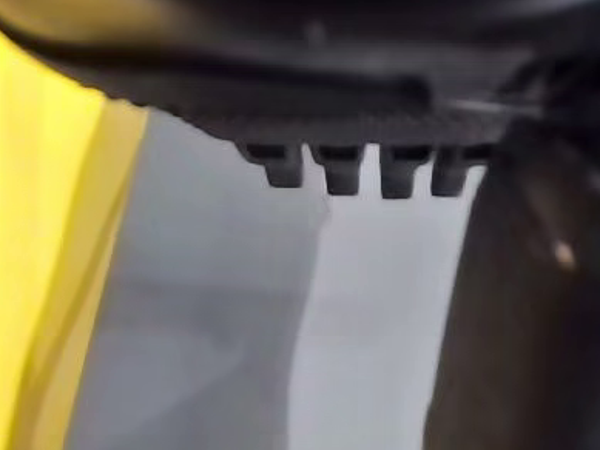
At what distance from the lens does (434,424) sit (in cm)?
7.2

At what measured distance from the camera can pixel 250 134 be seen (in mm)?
73

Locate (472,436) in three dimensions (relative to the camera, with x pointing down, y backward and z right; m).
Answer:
(0.029, -0.060, 0.024)

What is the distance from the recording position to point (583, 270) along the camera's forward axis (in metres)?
0.04

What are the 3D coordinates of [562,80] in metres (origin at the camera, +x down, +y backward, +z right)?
(-0.016, -0.048, 0.029)

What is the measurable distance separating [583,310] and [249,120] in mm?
49

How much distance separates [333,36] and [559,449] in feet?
0.17

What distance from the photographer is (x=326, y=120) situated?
65 millimetres

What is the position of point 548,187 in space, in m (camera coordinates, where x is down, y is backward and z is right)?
(-0.004, -0.048, 0.027)

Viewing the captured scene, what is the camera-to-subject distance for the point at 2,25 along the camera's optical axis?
5.9cm

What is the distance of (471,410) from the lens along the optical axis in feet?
0.20

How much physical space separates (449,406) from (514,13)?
53 millimetres

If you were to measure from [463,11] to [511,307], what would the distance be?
34mm

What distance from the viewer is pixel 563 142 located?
0.05 metres

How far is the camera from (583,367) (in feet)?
0.14

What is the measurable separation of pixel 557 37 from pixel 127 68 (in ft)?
0.16

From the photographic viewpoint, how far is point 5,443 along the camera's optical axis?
1.196 ft
